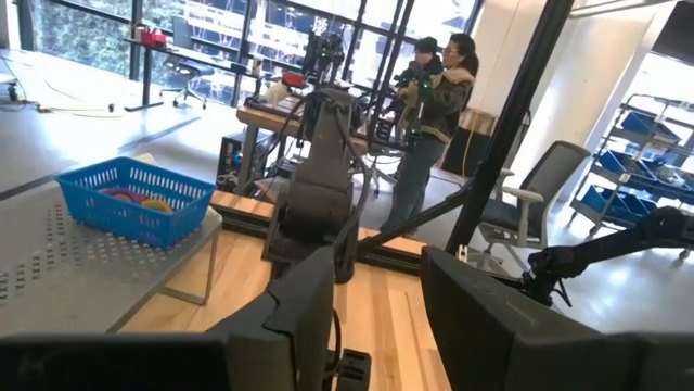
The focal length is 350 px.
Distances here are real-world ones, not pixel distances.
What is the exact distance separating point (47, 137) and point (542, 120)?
18.060 feet

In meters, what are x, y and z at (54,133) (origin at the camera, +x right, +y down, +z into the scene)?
(-2.531, -0.565, 2.983)

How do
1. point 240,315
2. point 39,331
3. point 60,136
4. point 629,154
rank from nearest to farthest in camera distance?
point 240,315 < point 39,331 < point 60,136 < point 629,154

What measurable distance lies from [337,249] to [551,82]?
5.41 metres

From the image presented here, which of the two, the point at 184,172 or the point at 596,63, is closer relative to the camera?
the point at 184,172

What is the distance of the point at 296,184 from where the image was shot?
12.82 inches

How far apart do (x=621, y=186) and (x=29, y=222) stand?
5280 millimetres

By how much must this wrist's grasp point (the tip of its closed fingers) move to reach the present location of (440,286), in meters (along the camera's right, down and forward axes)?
(0.013, 0.003, -0.021)

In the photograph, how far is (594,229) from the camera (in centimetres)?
421.1

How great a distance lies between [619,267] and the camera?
3873 mm

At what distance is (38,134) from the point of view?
2.88 metres

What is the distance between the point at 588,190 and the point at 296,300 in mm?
5572

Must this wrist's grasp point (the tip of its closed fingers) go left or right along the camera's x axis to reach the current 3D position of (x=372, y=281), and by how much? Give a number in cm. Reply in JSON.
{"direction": "right", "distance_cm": 4.1}

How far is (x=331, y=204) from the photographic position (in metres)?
0.32

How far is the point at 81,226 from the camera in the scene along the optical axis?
42.5 cm

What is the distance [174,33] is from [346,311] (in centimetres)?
476.3

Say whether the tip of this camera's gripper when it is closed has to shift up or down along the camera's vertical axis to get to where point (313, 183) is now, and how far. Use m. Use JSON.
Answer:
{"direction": "up", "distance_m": 0.034}

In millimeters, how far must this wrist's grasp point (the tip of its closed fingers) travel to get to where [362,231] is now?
871

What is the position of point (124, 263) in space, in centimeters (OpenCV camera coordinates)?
(-25.1, 7.2, 38.8)

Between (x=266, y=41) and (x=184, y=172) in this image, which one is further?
(x=266, y=41)

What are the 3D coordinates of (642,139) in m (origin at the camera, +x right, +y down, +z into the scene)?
(3.660, -0.740, 4.332)

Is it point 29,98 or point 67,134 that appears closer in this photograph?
point 67,134

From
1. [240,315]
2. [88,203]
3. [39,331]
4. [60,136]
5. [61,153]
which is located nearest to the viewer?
[240,315]

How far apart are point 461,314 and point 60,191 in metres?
0.58

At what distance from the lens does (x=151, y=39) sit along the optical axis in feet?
13.64

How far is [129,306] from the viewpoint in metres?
0.34

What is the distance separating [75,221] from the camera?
0.43 m
